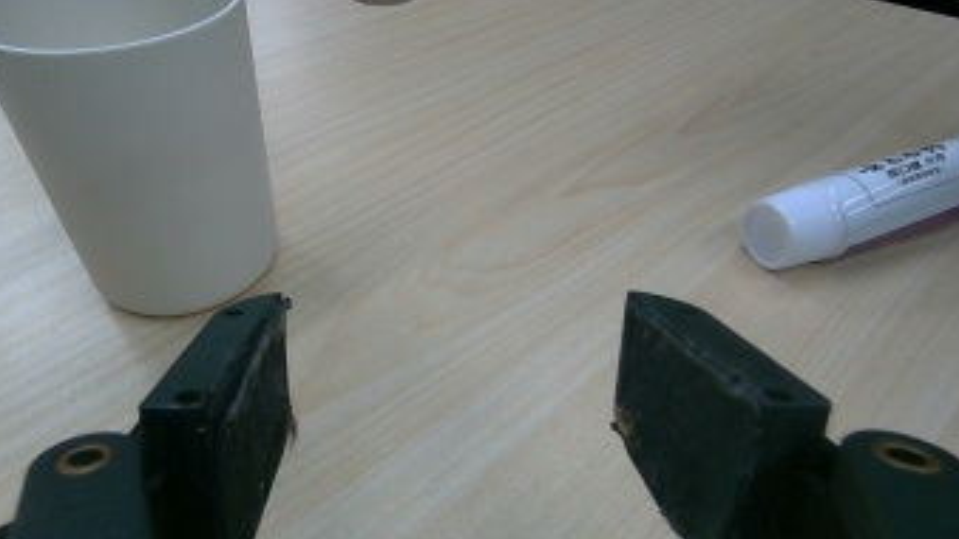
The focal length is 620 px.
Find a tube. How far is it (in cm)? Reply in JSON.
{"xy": [866, 199], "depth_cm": 21.9}
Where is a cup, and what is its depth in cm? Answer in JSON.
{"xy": [157, 225], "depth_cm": 18.7}
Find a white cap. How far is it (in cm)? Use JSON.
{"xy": [793, 219], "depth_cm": 21.8}
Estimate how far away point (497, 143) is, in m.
0.302
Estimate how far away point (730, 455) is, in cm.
7.2
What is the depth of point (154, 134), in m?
0.166
